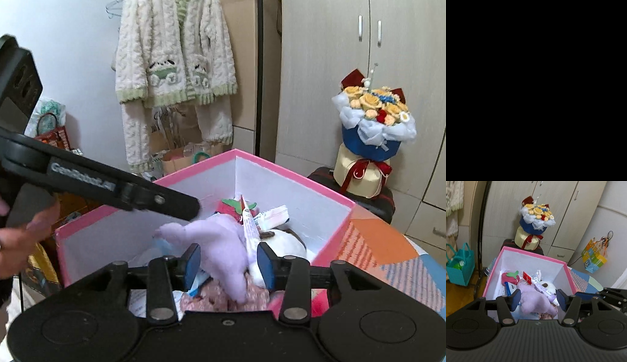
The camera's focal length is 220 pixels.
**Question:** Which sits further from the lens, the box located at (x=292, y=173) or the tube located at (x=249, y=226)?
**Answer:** box

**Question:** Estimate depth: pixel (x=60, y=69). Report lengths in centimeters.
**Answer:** 92.7

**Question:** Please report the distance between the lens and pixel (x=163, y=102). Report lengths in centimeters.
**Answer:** 85.3

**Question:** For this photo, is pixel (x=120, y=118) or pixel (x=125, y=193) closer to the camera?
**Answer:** pixel (x=125, y=193)

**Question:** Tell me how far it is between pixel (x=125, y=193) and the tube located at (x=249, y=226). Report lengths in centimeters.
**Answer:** 16.3

